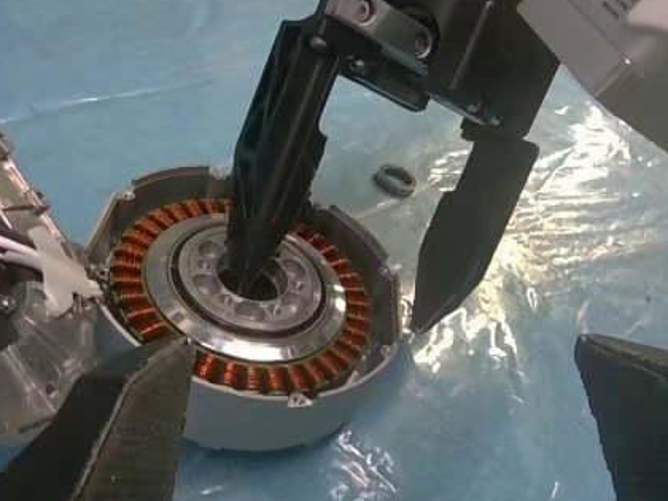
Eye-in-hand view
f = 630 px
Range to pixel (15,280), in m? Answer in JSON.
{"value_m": 0.142}
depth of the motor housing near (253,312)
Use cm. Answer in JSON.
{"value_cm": 17.4}
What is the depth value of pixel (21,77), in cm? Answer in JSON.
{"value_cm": 28.3}
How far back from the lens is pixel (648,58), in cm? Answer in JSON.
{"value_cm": 12.2}
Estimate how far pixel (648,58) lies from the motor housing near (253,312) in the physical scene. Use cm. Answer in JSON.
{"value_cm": 11.1}
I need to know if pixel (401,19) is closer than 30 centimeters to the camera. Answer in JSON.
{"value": true}
